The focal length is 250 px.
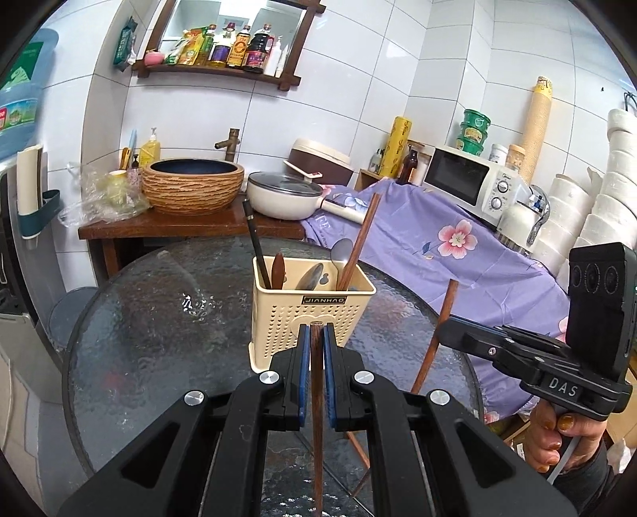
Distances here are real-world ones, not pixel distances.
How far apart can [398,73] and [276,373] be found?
1.602m

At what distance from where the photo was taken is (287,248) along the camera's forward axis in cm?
68.8

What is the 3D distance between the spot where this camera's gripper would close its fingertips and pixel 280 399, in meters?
0.060

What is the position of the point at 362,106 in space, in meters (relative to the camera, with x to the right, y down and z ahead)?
(0.240, -0.878, 1.111)

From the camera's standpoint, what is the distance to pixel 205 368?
0.989 feet

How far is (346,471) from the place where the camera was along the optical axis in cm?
21.7

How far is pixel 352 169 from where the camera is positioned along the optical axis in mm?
1077

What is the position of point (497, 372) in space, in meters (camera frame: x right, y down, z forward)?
(0.572, 0.336, 0.573)

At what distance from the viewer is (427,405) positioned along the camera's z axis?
2.47 inches

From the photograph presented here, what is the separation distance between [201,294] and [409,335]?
0.431 metres

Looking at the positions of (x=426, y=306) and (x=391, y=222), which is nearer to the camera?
(x=426, y=306)

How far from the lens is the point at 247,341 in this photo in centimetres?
37.0

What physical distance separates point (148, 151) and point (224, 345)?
0.914 metres

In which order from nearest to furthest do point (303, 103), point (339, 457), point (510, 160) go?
point (339, 457) < point (510, 160) < point (303, 103)

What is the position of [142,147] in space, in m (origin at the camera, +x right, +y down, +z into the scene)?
(-0.736, -0.503, 0.732)

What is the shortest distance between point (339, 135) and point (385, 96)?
39.7 cm

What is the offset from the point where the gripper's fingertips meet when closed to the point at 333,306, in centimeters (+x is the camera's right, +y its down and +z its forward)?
(1.8, 1.1, 15.1)

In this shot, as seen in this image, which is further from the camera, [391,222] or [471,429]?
[391,222]

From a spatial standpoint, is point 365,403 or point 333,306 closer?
point 365,403

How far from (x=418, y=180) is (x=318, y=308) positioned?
41.63 inches

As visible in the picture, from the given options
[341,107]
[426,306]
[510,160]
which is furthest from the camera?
[341,107]

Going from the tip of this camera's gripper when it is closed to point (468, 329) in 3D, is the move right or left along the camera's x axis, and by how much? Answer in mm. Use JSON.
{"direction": "right", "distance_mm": 96}

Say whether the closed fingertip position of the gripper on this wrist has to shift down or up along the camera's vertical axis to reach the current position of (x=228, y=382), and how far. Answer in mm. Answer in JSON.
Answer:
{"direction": "down", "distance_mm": 124}

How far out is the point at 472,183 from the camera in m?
0.832

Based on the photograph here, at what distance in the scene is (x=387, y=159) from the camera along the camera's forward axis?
117.8 cm

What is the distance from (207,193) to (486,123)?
4.030 feet

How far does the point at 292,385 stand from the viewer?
0.077m
